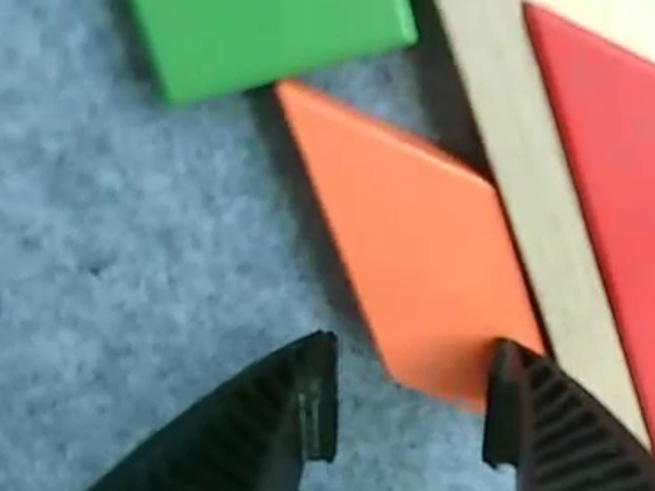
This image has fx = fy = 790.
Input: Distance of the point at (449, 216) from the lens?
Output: 11.0 centimeters
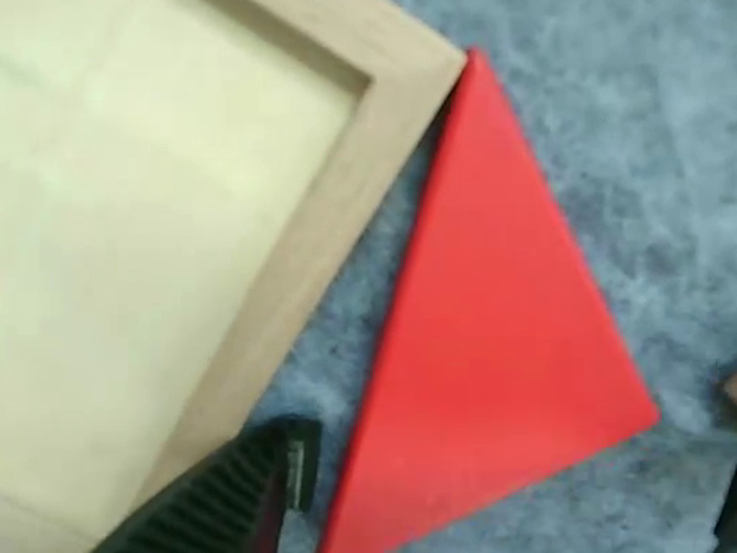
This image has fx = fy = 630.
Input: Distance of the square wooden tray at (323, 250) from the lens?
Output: 9.9 centimeters
